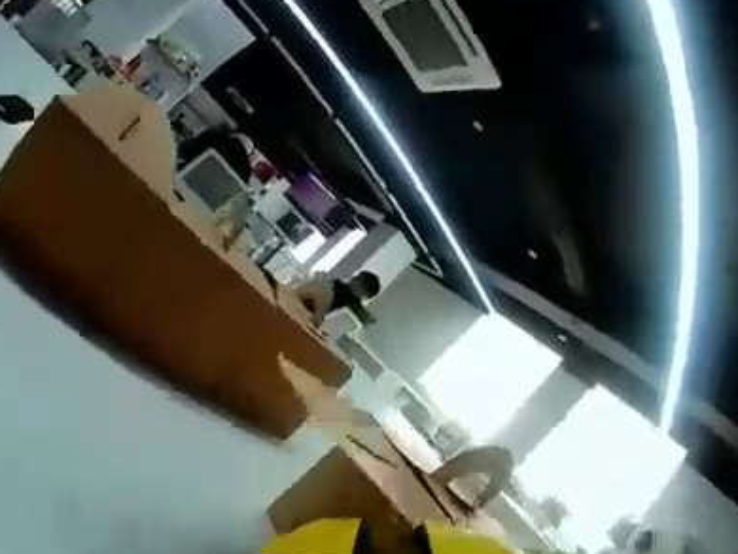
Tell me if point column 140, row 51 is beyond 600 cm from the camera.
no

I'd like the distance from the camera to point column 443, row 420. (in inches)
178.0 in

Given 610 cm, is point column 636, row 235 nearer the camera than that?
yes

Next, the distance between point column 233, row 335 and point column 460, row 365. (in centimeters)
509.3 cm

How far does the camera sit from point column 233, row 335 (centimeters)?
25.0 cm

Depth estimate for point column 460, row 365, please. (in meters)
5.047 m

